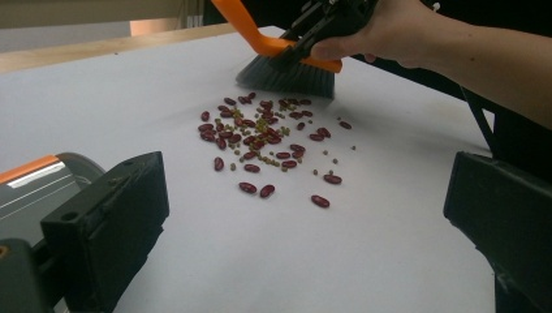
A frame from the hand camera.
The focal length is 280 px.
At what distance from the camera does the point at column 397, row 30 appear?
28.2 cm or so.
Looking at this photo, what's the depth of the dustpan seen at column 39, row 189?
Somewhere near 19.5 cm.
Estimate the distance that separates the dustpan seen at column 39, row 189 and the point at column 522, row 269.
They're about 25.7 cm apart.
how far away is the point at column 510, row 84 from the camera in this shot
About 28.8 cm.
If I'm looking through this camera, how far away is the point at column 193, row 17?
Depth: 168.8 cm.
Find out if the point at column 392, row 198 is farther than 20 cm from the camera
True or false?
true
